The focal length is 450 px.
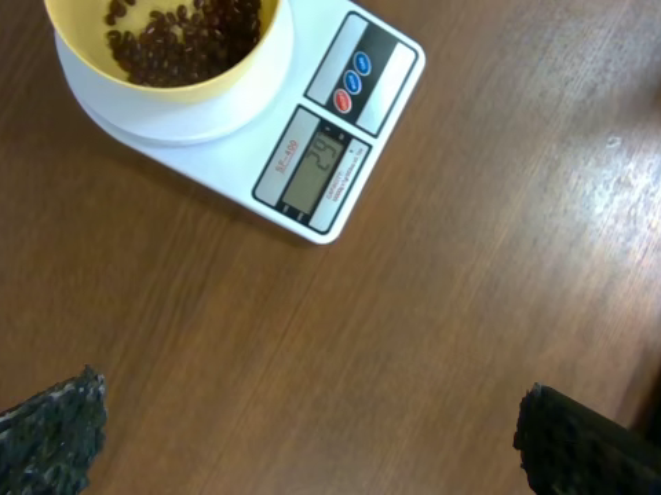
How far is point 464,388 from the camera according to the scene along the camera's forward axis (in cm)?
31.1

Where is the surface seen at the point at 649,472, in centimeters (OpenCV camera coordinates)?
(4.5, 3.2, 6.4)

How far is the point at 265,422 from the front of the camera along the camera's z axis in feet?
0.970

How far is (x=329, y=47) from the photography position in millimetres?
292

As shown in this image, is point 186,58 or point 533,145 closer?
point 186,58

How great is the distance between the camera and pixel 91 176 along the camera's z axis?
0.295 meters

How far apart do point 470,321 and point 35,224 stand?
301mm

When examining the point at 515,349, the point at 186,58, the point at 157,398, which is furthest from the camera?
the point at 515,349

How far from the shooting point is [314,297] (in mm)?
304

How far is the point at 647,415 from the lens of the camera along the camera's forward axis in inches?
12.72

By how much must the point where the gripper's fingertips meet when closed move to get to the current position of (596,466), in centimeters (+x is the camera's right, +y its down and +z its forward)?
(4.8, 0.3, -2.0)

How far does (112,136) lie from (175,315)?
0.128 meters

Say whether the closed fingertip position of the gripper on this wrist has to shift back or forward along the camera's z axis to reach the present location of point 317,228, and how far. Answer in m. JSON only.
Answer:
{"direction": "forward", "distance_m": 0.195}

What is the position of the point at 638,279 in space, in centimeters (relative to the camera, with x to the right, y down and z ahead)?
(22.4, 2.4, 32.8)

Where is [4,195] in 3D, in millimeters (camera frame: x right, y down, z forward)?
(-216, -34, 288)

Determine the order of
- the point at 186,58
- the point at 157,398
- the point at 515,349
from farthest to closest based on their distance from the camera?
the point at 515,349
the point at 157,398
the point at 186,58

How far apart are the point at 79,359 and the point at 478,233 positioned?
0.283 metres

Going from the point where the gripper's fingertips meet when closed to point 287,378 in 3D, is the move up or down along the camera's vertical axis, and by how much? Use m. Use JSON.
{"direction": "down", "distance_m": 0.054}

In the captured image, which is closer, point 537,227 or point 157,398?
point 157,398

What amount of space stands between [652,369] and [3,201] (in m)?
0.466

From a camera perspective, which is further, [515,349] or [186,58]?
[515,349]

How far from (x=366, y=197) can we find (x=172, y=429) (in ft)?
0.664

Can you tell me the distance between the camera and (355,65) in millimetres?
295

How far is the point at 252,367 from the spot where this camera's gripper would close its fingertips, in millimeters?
213

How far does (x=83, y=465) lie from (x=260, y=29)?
0.239 metres

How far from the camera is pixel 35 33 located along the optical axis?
0.297 metres

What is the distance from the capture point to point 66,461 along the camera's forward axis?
0.081 metres
